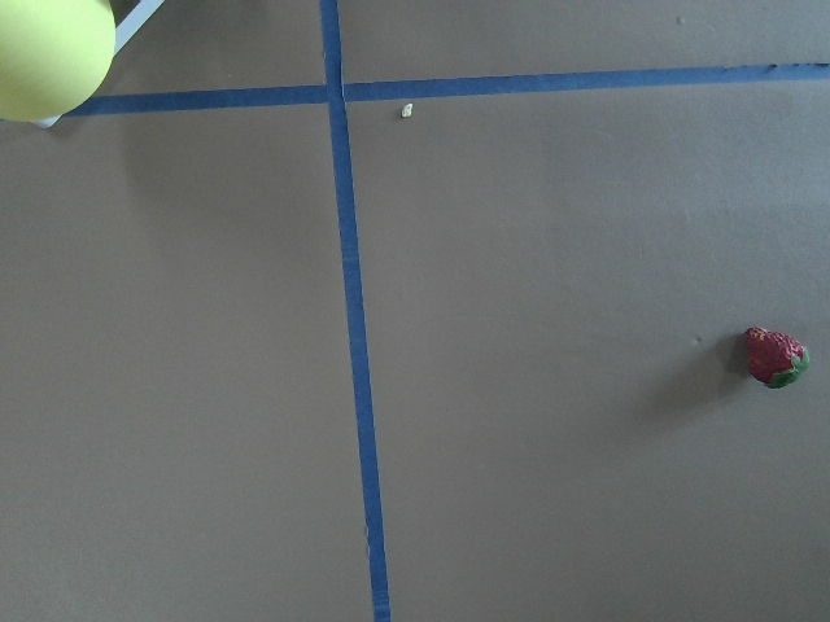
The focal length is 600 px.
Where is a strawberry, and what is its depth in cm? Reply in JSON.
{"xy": [780, 357], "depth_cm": 34.7}
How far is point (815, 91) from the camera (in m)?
0.365
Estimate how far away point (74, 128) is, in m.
0.324
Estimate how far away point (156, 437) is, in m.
0.340
